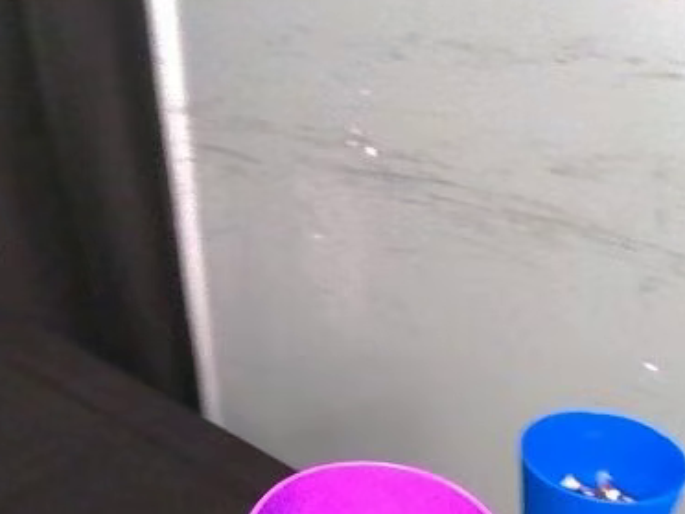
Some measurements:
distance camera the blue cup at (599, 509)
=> 0.26 m.
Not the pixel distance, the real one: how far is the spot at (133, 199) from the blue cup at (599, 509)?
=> 0.81 m.
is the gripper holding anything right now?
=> Can't tell, no gripper fingers are visible
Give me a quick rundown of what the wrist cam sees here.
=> A bright magenta cup is cut off at the bottom edge, with a blue cup holding some small bits to its right. Behind them is a scuffed grey surface with a few white specks. Dark material fills the left side, next to a pale vertical strip.
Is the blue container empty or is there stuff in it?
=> Has some small bits in it
